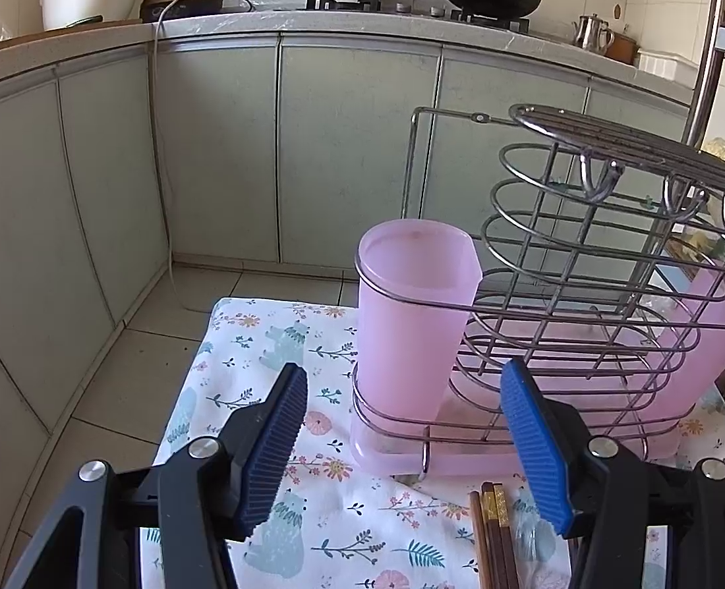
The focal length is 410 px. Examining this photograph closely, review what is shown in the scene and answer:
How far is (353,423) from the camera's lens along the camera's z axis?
0.28 meters

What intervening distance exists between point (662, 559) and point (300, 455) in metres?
0.29

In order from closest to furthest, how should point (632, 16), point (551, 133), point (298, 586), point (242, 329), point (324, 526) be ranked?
point (551, 133) → point (298, 586) → point (324, 526) → point (242, 329) → point (632, 16)

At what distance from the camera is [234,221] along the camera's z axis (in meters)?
1.16

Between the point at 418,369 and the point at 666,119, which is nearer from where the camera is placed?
the point at 418,369

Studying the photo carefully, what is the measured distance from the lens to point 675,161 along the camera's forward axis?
0.427 feet

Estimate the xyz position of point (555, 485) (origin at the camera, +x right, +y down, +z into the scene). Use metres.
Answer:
(0.038, 0.040, 0.069)

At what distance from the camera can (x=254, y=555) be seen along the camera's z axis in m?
0.21

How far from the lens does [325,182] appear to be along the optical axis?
1.07 m

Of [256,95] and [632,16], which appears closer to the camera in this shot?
[256,95]

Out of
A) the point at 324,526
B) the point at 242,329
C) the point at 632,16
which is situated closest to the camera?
the point at 324,526

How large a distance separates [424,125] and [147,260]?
884 mm

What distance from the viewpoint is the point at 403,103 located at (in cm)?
92.3

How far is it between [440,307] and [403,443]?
0.12 m

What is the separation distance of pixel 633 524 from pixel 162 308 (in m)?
1.24

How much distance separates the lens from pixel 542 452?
0.262 feet

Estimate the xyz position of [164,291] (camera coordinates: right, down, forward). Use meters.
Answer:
(-0.628, 0.000, 1.178)

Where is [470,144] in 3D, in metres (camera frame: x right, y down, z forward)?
(0.275, -0.387, 0.974)

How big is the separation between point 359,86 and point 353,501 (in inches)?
36.19

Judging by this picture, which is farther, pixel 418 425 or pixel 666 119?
pixel 666 119

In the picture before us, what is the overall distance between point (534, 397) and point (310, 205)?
1072 mm

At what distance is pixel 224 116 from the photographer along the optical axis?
967 mm

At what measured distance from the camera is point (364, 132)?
977 millimetres
